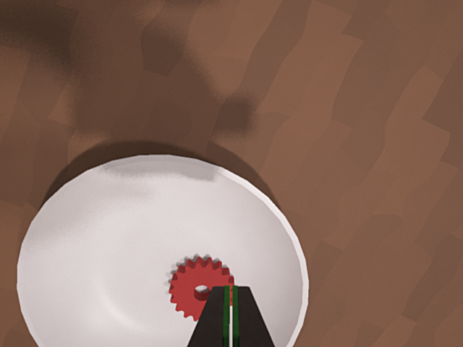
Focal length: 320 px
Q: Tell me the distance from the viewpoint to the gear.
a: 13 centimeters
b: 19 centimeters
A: b
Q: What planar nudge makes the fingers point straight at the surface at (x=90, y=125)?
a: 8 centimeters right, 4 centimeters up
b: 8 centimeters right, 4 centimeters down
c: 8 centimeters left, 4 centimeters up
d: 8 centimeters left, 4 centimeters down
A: c
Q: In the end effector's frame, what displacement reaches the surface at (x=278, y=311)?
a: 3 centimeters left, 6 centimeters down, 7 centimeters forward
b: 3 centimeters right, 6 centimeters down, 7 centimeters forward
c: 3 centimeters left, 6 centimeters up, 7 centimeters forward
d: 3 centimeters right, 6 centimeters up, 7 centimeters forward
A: b
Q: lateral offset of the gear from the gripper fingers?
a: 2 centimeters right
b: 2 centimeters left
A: b
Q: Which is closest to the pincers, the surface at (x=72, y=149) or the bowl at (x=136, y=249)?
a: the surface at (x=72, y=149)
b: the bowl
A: b
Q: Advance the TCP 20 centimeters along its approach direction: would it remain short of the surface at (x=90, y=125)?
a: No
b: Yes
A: a
